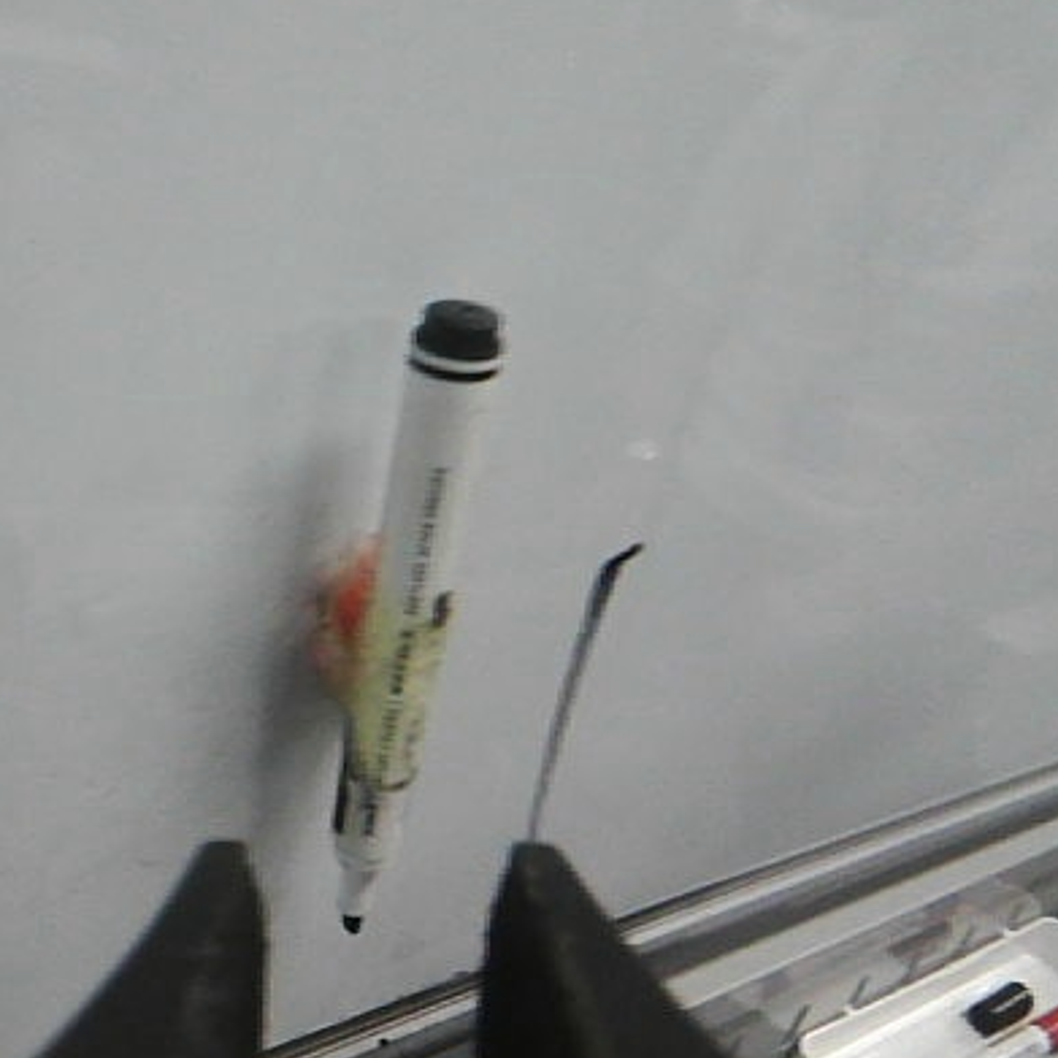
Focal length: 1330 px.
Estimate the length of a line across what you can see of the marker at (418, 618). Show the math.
Real span ≈ 1.5 cm
Edge pixels: (368, 609), (450, 624)
Span in pixels = √((450 - 368)² + (624 - 609)²) = 83 px
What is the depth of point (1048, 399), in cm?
37.0
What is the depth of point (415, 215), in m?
0.218
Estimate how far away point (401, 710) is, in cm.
24.5
